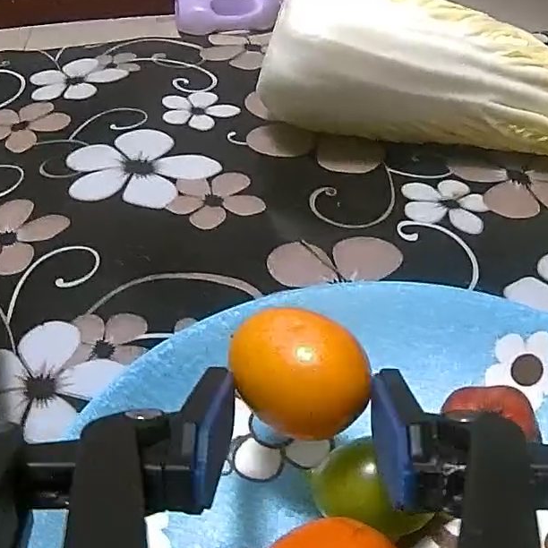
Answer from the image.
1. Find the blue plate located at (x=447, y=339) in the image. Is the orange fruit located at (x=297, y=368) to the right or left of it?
left
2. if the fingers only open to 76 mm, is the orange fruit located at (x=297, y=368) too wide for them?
nope
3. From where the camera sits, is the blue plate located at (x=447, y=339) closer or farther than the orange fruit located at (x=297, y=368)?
farther
